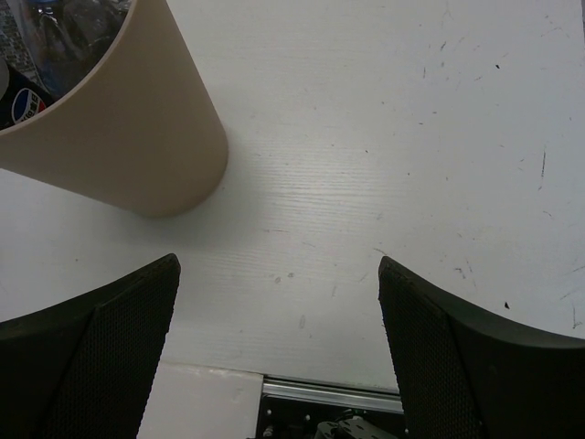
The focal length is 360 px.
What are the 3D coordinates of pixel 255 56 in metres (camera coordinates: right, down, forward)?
(-0.048, -0.218, 0.460)

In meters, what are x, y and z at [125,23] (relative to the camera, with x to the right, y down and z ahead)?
(-0.090, -0.108, 0.190)

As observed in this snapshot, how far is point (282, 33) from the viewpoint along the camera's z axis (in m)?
0.464

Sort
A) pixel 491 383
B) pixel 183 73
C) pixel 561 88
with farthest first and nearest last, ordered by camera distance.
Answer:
pixel 561 88 > pixel 183 73 > pixel 491 383

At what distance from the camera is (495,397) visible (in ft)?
0.205

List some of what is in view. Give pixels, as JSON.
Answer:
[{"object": "dark label", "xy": [23, 103]}]

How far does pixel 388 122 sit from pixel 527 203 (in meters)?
0.179

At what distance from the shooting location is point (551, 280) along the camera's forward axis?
14.67 inches

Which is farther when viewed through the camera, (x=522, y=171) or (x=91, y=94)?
(x=522, y=171)

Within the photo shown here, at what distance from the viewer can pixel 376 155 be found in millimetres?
418

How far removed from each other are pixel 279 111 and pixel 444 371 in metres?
0.401

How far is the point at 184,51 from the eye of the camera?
27.3 cm

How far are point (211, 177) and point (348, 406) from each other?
0.281m

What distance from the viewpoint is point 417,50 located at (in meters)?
0.442

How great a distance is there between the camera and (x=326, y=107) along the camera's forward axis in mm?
436

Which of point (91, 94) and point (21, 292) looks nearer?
point (91, 94)

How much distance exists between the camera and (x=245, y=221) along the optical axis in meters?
0.414

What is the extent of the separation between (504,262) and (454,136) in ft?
0.498
